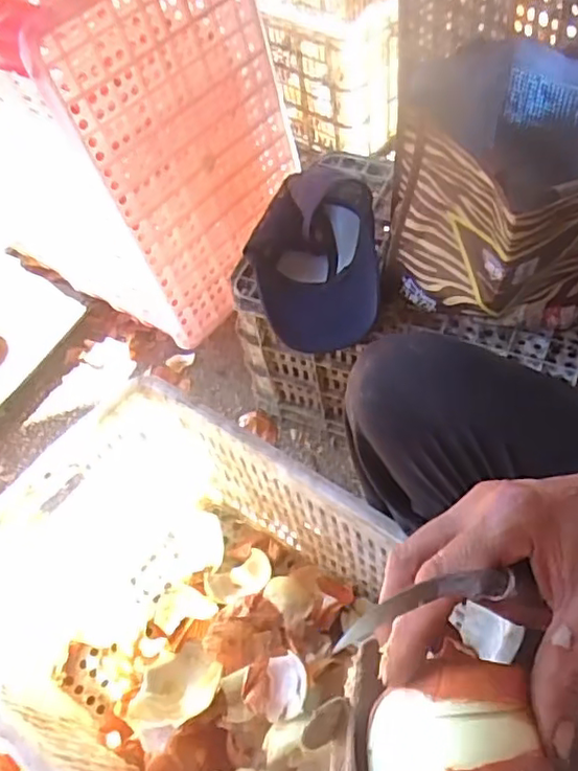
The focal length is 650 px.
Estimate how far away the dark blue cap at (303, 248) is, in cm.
79.6
